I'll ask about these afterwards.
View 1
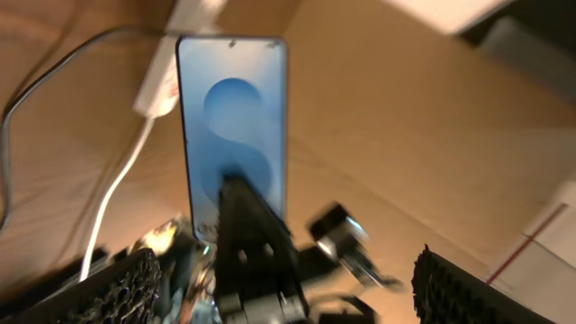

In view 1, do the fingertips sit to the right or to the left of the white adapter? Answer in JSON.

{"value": "right"}

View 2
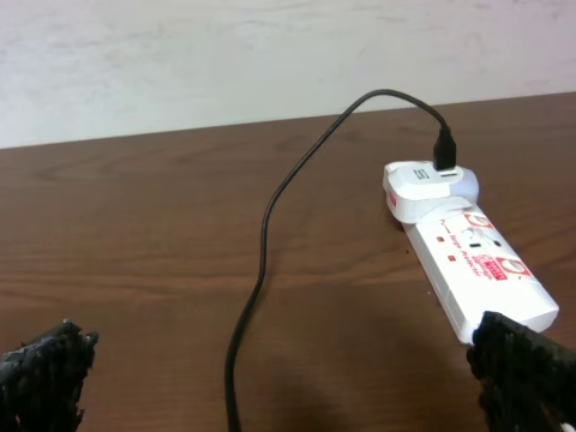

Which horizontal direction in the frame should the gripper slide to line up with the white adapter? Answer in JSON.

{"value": "right"}

